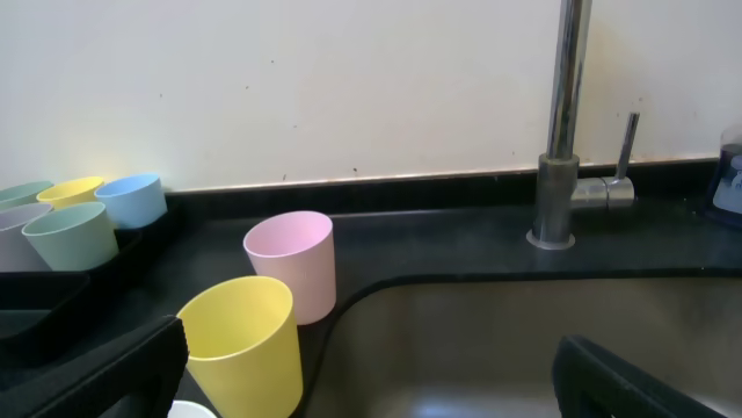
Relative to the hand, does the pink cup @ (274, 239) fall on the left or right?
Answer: Left.
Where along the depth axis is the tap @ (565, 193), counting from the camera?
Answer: Roughly 368mm.
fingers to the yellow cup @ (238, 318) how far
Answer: Roughly 196mm.
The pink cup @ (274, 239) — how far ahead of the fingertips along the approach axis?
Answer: Roughly 217mm.
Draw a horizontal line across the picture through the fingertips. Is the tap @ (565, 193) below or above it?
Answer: Above.
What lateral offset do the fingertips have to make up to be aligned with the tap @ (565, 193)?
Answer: Right by 186mm.
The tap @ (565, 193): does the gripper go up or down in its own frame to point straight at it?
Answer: Down.
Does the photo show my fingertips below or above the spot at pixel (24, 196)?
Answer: Below.
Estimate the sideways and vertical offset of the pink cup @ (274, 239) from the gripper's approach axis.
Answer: Left by 91mm, down by 111mm.
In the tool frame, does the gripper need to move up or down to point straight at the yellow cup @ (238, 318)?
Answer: Down.
